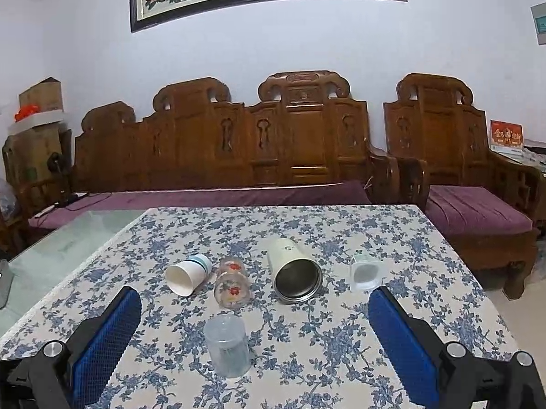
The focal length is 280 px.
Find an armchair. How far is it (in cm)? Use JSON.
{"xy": [480, 198], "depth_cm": 107.8}
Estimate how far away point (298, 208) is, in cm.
93.3
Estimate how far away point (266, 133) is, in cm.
157.1
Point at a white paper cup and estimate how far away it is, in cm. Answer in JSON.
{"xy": [183, 276], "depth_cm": 52.9}
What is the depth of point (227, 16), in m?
1.423
